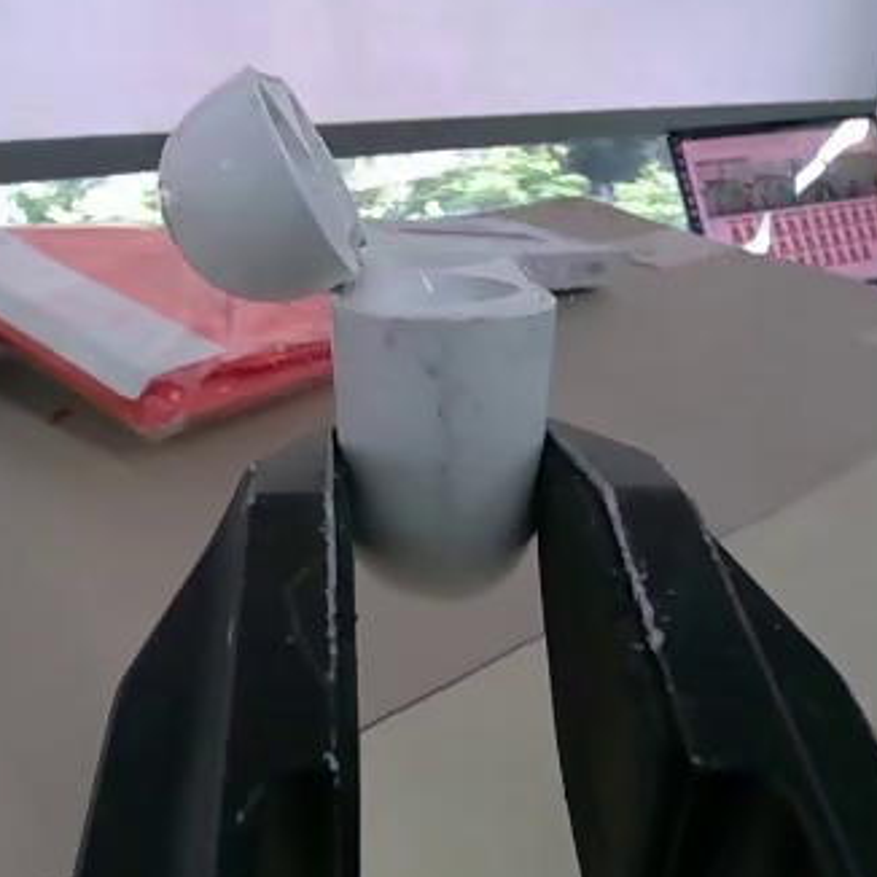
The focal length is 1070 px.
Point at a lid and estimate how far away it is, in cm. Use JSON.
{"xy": [254, 189], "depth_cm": 9.2}
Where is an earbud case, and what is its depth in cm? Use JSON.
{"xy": [437, 399], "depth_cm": 8.9}
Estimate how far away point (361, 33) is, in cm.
81.6
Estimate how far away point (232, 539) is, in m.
0.081
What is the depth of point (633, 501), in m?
0.080
